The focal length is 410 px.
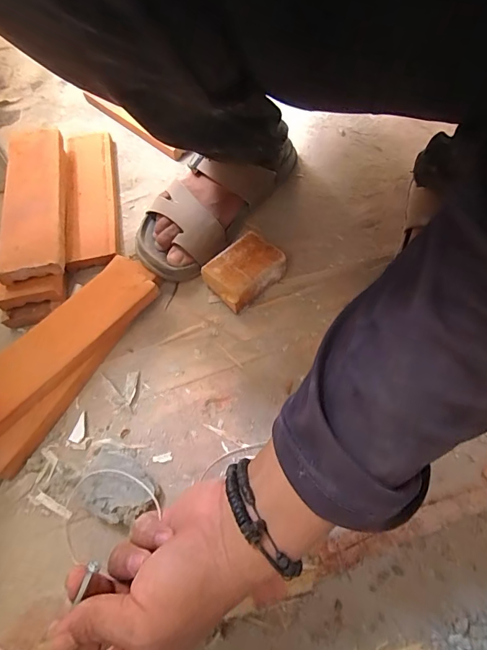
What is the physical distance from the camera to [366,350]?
0.697 feet

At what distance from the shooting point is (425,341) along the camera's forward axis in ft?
0.619

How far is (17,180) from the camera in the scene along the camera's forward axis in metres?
0.460

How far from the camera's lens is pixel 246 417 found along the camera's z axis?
380 mm

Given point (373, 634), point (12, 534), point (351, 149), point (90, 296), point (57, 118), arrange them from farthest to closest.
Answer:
point (57, 118) > point (351, 149) > point (90, 296) > point (12, 534) > point (373, 634)

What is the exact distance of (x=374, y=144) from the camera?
1.738 feet

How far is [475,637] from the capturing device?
1.002 feet

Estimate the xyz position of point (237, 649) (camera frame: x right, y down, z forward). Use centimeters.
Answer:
(-0.4, 22.8, 32.0)

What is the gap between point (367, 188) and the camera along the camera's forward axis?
0.501 m

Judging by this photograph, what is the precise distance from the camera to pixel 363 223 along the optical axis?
471mm

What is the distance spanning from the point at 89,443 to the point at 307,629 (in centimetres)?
22.2

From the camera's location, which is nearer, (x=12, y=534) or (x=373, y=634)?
(x=373, y=634)

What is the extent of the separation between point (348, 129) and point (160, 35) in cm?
40.9

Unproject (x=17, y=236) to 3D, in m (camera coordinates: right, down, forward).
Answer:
(-0.236, -0.094, 0.422)

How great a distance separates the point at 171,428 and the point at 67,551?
0.382 ft

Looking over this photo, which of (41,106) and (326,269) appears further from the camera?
(41,106)

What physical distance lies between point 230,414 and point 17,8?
0.320 meters

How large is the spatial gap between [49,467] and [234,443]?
0.528 feet

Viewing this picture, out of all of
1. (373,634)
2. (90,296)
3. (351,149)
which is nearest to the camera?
(373,634)

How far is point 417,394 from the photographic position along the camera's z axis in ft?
0.627

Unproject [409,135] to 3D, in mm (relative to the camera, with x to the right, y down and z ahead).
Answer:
(231, -264, 537)

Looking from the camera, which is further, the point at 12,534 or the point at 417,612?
the point at 12,534

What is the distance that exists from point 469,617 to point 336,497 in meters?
0.193
